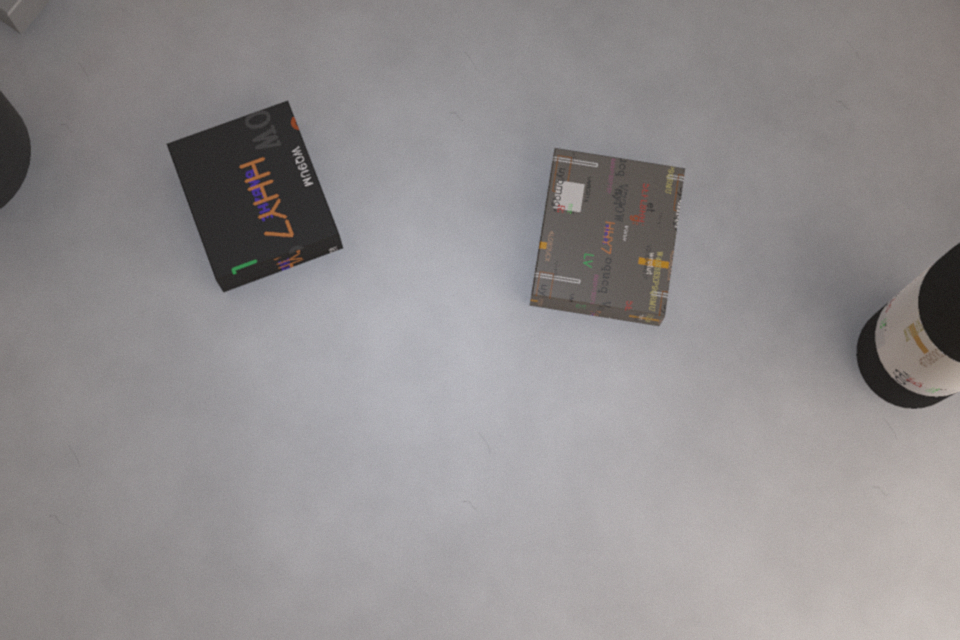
**From the camera, how far is the box at (254, 196)?**
81.8 centimetres.

**The point at (88, 389) and the box at (254, 196): distance?**
13.9 centimetres.

**What's the 3D distance the point at (620, 78) to the point at (273, 223)?**
21.8 centimetres.

**Along the viewing direction, how far away is the point at (46, 167)?**
85.0 centimetres.

**Which object has the greater depth, the point at (936, 265) or the point at (88, 389)?**
The point at (88, 389).

**how far is it the point at (763, 370) to the point at (46, 167)**
41.8 centimetres.

